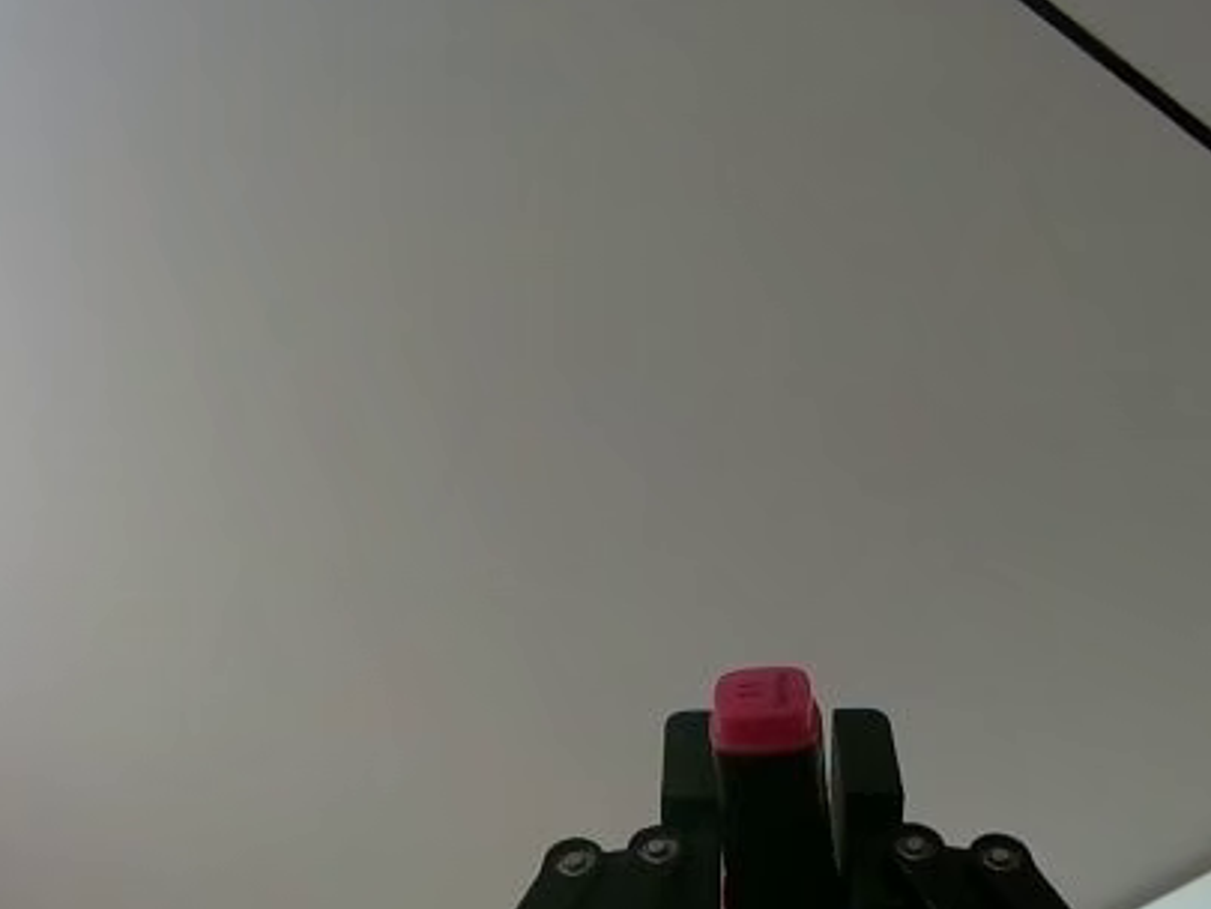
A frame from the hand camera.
[INFO] the red cap located at 760,710 z distance from camera: 149 mm
[INFO] the red cap located at 760,710 grip opening: 13 mm
